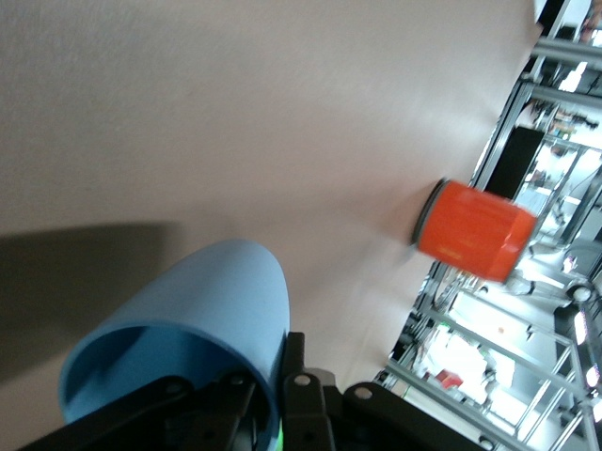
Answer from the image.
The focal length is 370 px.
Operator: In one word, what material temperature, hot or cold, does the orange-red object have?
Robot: Unknown
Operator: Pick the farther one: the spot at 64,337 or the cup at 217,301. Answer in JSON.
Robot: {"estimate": "spot at 64,337"}
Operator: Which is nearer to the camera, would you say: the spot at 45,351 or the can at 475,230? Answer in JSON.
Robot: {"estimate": "spot at 45,351"}
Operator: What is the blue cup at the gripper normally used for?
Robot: Holding drinks
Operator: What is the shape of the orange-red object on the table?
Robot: It is roughly cylindrical.
